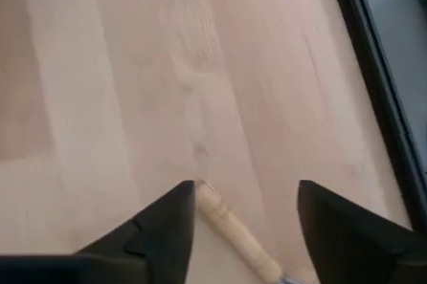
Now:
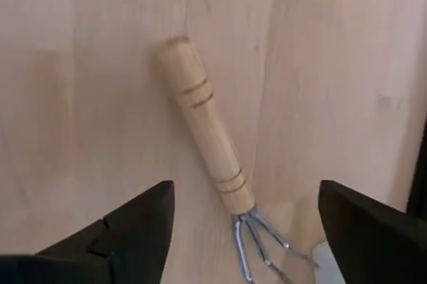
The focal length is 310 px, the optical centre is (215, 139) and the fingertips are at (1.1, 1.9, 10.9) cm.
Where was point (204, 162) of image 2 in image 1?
[237, 250]
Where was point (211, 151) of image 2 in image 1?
[239, 242]
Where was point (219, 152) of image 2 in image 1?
[245, 241]
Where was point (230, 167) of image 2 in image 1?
[256, 250]
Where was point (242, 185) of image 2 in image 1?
[269, 260]
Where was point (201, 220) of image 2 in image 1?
out of view
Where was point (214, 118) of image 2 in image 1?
[235, 221]
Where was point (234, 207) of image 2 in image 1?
[269, 278]
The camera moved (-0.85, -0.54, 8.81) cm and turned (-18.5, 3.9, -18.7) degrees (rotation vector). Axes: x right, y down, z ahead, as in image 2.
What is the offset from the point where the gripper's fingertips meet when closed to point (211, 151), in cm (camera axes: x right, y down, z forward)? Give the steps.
In image 1: (239, 242)
Lens distortion: small
Without the rotation = (239, 242) rotated by (18.5, -3.9, 18.7) degrees = (201, 139)
Parallax in y = 139 − 151 = -12 px
Pixels from centre = 139 − 139 = 0 px
Depth = (focal length × move down − pixels from centre × move ahead) / parallax = (310 × (-0.54) − 0 × 8.81) / (-12) = (-167.4 − 0) / (-12) = -167.4 / (-12) = 14.0 cm
Right of the camera = (x − centre x) × depth / focal length = (211 − 215) × 14.0 / 310 = -0.2 cm
Down from the camera = (y − centre y) × depth / focal length = (151 − 139) × 14.0 / 310 = 0.5 cm
Offset = (right, down, depth) − fingertips = (-0.2, 0.5, 14.0) − (1.1, 1.9, 10.9) = (-1.3, -1.4, 3.1) cm
Would closing now pinch that exact spot? no
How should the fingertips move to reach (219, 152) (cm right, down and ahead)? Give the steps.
In image 1: (245, 241)
Lens distortion: small
Without the rotation = (245, 241) rotated by (18.5, -3.9, 18.7) degrees = (206, 140)
Parallax in x = 206 − 219 = -13 px
Pixels from centre = 206 − 215 = -9 px
Depth = (focal length × move right − pixels from centre × move ahead) / parallax = (310 × (-0.85) − (-9) × 8.81) / (-13) = (-263.5 − (-79.29)) / (-13) = -184.21 / (-13) = 14.2 cm
Right of the camera = (x − centre x) × depth / focal length = (219 − 215) × 14.2 / 310 = 0.2 cm
Down from the camera = (y − centre y) × depth / focal length = (152 − 139) × 14.2 / 310 = 0.6 cm
Offset = (right, down, depth) − fingertips = (0.2, 0.6, 14.2) − (1.1, 1.9, 10.9) = (-0.9, -1.3, 3.3) cm
Would closing now pinch that exact spot? no
